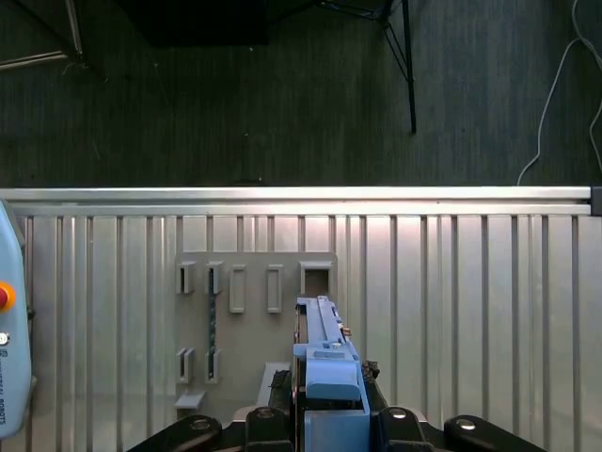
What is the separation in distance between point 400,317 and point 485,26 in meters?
1.323

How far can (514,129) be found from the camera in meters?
1.322

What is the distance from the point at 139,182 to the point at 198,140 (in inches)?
10.07

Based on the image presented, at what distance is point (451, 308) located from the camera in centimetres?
48.0

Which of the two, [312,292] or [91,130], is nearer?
[312,292]

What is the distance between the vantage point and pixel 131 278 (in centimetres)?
48.1

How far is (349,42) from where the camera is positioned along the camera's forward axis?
131.7 cm

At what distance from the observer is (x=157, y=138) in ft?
4.291

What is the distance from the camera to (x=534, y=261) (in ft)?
1.575

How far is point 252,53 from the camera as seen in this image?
4.303ft

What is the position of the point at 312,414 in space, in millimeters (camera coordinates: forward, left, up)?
(113, -4, -56)

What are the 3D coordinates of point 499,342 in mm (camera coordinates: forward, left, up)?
(478, -257, -145)

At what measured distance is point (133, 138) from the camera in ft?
4.295

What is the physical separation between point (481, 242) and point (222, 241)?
0.336 meters

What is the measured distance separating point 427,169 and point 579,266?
2.888 ft

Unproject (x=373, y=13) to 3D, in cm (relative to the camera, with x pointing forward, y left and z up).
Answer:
(121.7, -24.0, 71.4)

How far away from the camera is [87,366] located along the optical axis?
48.1 cm

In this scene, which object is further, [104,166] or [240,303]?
[104,166]

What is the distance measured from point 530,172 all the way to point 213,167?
1126 millimetres

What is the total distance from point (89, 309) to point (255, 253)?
230 mm

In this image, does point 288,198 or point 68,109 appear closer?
point 288,198
